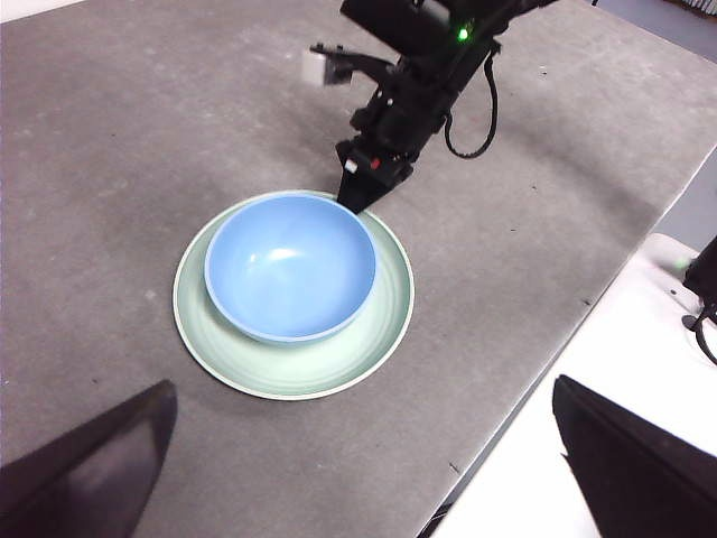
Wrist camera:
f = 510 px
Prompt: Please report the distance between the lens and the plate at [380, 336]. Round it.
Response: Approximately 44 centimetres.

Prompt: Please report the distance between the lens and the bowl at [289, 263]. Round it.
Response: Approximately 47 centimetres.

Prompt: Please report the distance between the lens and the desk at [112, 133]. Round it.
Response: Approximately 56 centimetres.

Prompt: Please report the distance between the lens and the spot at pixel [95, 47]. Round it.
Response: Approximately 65 centimetres.

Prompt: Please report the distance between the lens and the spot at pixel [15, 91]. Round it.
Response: Approximately 58 centimetres.

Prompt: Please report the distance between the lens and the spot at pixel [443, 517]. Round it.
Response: Approximately 36 centimetres.

